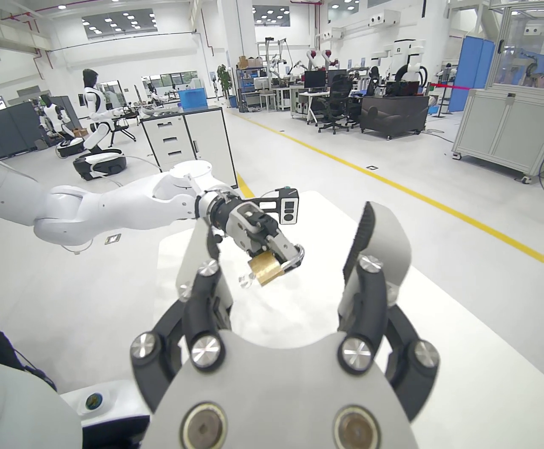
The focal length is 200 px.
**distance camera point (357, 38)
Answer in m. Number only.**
6.06

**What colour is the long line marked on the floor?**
Yellow.

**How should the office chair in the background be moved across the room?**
Roll it gently by its backrest.

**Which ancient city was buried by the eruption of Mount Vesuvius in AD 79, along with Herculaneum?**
The Roman city of Pompeii was buried by the eruption.

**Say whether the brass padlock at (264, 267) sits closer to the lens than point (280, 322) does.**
Yes

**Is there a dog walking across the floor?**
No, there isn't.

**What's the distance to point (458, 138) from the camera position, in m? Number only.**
2.37

